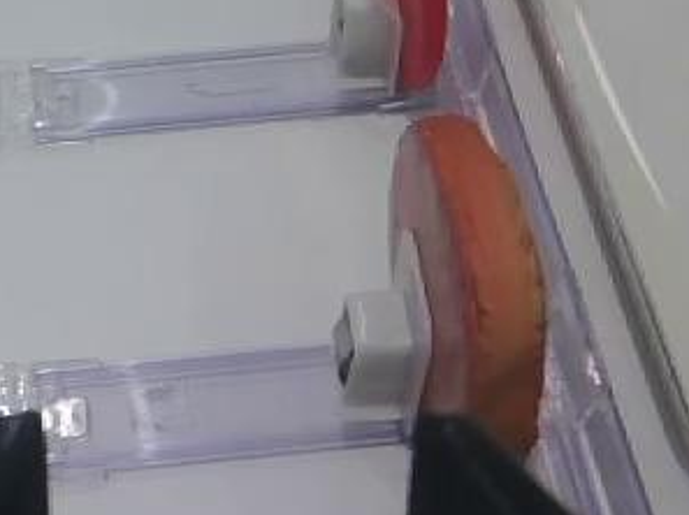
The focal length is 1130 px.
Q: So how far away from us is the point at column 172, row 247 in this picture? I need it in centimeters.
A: Around 37.3 centimeters.
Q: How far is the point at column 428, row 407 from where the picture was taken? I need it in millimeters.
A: About 306 millimeters from the camera.
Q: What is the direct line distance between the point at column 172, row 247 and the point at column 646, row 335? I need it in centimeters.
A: They're about 15.0 centimeters apart.
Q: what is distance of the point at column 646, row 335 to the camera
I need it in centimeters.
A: I'd estimate 36.0 centimeters.
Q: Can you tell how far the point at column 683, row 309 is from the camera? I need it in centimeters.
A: 37.3 centimeters.
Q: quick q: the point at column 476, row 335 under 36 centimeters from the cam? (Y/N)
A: Y
